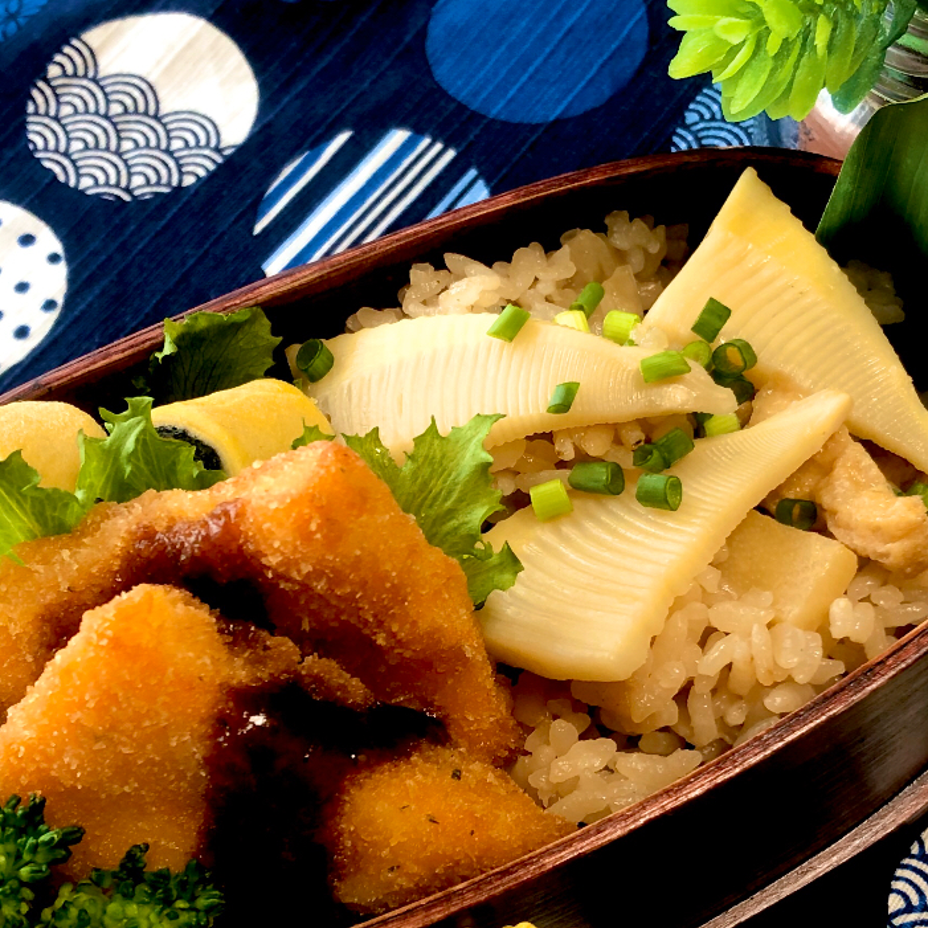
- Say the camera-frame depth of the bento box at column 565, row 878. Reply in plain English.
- 29 centimeters, roughly.
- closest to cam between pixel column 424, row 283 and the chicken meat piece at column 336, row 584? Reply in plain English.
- I'd say the chicken meat piece at column 336, row 584.
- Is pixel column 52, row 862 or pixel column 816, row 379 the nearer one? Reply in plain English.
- Pretty sure it's pixel column 52, row 862.
